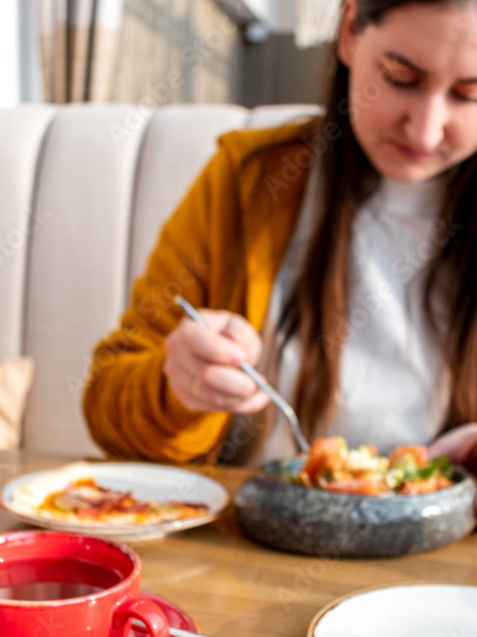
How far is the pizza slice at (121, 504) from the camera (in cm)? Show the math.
Opposite edges: (14, 495), (207, 507)
Actual size ≈ 19.2 cm
Apparent size = √((207 − 14)² + (507 − 495)²) = 193 px
Focal length ≈ 860 px
Depth = focal length × actual size ÷ apparent size = 860 × 19.2 ÷ 193 = 85.6 cm
